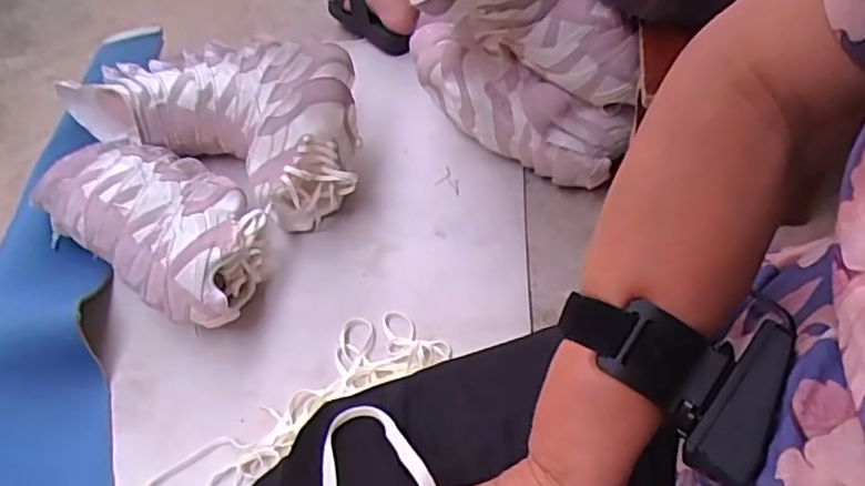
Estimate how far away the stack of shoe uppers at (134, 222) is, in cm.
90.8
